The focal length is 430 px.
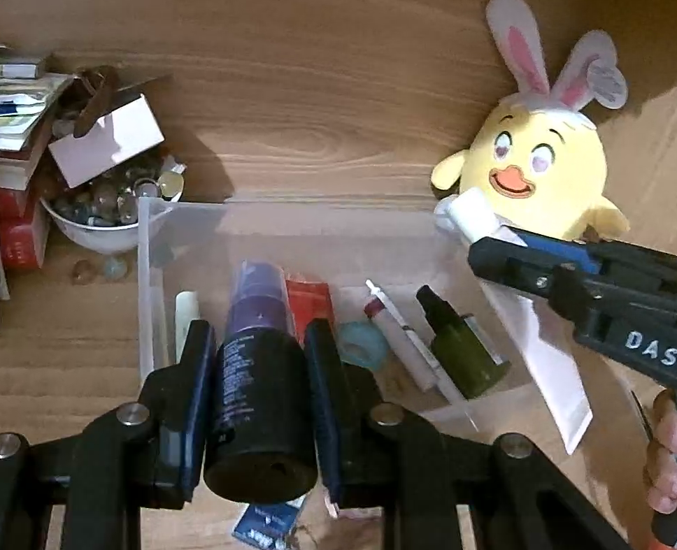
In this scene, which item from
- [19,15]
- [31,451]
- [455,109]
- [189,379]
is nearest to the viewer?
[31,451]

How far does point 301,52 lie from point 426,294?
21.6cm

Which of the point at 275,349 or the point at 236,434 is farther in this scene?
the point at 275,349

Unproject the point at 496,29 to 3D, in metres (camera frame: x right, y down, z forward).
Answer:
(0.163, -0.227, 0.347)

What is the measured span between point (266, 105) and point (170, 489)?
32.7 cm

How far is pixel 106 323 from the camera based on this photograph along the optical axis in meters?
0.25

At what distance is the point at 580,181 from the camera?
1.129 feet

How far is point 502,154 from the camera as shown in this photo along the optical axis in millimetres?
374

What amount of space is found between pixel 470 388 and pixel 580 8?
0.42m

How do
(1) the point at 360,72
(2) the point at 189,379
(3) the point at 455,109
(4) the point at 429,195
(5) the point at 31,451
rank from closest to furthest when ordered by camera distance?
(5) the point at 31,451 < (2) the point at 189,379 < (1) the point at 360,72 < (3) the point at 455,109 < (4) the point at 429,195

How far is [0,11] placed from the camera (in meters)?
0.19

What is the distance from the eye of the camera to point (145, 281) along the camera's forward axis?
0.19 metres

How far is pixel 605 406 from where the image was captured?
1.134 ft

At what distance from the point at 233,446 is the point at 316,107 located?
0.33m

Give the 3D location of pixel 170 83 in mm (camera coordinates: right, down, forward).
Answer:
(-126, -147, 289)

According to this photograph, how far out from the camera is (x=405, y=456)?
0.239 ft

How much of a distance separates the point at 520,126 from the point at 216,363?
35.9cm

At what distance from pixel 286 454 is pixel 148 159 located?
266 mm

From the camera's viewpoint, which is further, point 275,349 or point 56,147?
point 56,147

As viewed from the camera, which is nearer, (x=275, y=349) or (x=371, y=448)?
(x=371, y=448)

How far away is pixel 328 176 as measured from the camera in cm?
41.7

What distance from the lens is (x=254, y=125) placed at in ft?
1.14

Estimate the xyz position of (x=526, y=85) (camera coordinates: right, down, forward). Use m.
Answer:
(0.201, -0.184, 0.382)
